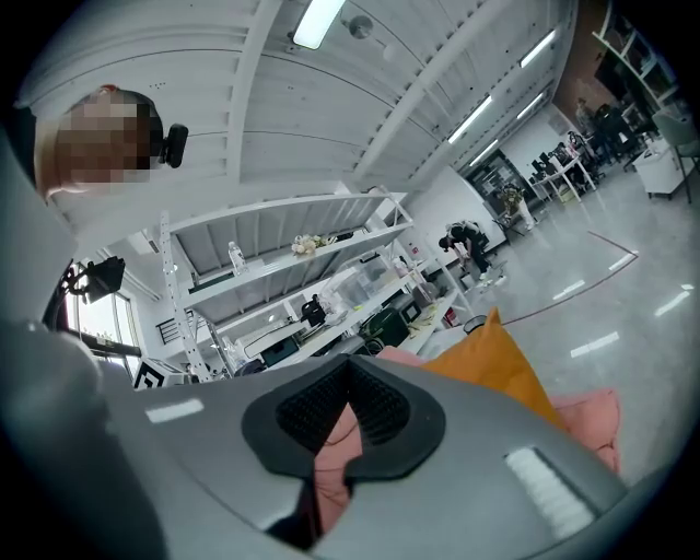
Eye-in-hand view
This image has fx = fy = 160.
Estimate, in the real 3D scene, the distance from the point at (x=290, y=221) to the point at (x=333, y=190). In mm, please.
1417

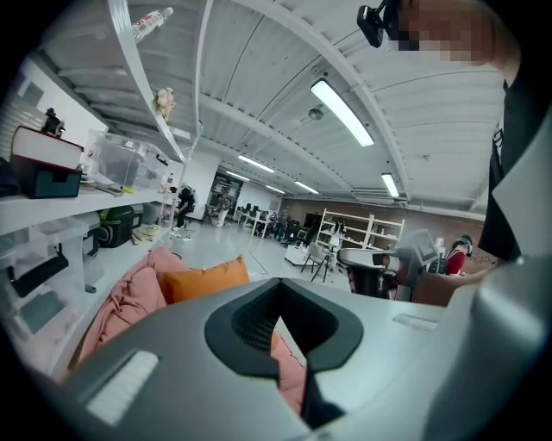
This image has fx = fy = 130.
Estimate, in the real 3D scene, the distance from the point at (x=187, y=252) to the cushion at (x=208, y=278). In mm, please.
2183

